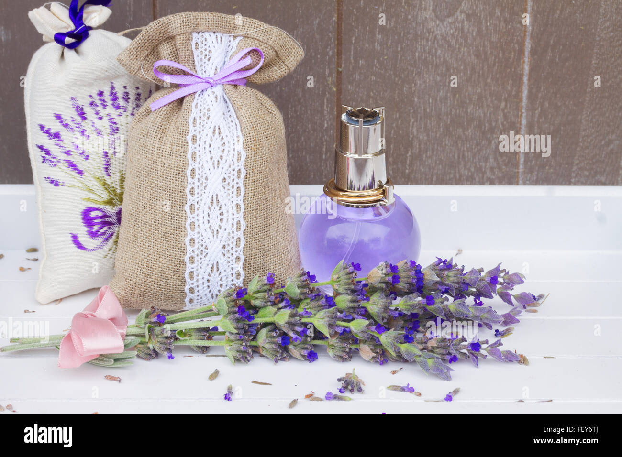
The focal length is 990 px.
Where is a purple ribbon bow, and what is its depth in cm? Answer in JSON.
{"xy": [205, 82], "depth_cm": 45.1}
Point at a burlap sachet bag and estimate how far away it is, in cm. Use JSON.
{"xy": [205, 167], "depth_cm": 44.2}
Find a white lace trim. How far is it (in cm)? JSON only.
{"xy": [213, 181], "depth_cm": 44.3}
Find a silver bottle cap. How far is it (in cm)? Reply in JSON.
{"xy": [362, 157], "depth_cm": 44.8}
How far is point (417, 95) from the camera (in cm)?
52.6
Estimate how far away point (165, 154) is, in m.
0.44
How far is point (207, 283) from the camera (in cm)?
45.2
